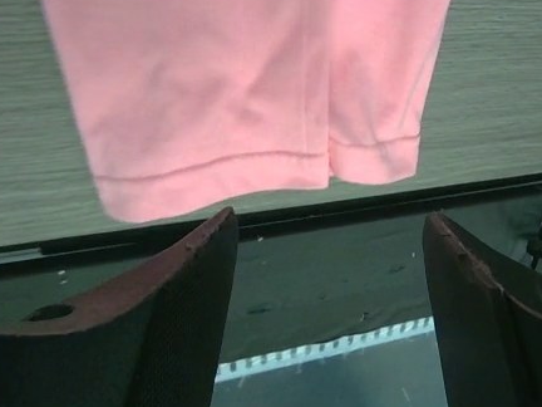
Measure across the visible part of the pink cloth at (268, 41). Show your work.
Physical size ≈ 17.9 cm
Endpoints: (54, 41), (438, 41)
Size in pixels = 438 - 54 = 384 px
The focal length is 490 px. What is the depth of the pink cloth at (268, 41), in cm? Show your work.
Depth = focal length · physical size / size in pixels = 490 · 17.9 / 384 = 22.8 cm
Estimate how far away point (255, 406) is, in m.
0.379
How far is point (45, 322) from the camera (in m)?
0.070
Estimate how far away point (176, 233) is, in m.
0.277
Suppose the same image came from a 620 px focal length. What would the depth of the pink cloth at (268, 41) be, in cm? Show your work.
Depth = focal length · physical size / size in pixels = 620 · 17.9 / 384 = 28.9 cm
